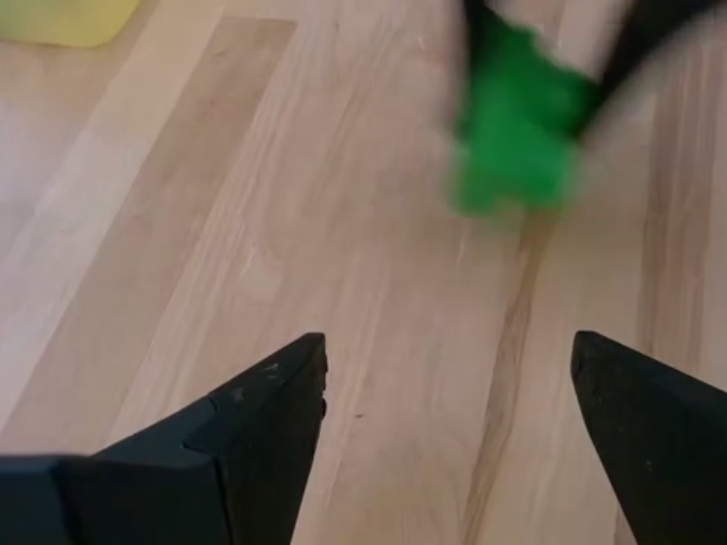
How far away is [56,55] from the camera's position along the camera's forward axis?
30.2 centimetres

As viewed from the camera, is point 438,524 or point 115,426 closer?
point 438,524

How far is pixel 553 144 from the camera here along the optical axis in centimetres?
15.5

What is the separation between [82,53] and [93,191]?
0.103 meters

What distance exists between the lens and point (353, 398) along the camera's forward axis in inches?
7.22

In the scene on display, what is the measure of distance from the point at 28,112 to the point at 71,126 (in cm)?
3.3

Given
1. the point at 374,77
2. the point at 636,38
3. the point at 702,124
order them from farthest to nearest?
the point at 374,77 → the point at 702,124 → the point at 636,38

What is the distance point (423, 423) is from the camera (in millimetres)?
175

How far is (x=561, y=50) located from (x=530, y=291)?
12.6 centimetres

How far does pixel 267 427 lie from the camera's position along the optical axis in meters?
0.075

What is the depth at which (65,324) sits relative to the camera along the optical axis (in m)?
0.223

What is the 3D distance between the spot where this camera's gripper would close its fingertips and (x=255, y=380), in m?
0.045

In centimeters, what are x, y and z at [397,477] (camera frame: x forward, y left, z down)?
(16.9, -1.2, 7.1)

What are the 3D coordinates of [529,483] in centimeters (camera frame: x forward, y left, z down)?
(15.9, -5.6, 7.1)

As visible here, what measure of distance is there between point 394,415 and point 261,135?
15.0 centimetres

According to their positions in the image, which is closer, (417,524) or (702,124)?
(417,524)

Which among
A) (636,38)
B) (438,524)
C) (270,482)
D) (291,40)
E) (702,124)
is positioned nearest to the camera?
(270,482)

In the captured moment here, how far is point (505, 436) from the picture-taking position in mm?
167

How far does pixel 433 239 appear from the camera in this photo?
203mm

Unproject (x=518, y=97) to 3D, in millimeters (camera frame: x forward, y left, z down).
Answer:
(155, -50, -56)

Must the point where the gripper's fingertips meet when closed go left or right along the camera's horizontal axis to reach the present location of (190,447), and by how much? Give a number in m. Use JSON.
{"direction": "left", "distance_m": 0.040}

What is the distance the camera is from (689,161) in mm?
193

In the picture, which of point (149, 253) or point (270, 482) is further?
point (149, 253)

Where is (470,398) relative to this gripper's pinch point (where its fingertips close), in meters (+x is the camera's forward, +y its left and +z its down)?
(0.066, -0.020, 0.025)

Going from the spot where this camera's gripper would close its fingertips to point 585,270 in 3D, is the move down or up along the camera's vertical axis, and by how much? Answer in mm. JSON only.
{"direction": "up", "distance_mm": 21}

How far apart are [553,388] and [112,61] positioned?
0.290 metres

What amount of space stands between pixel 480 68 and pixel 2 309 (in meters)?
0.231
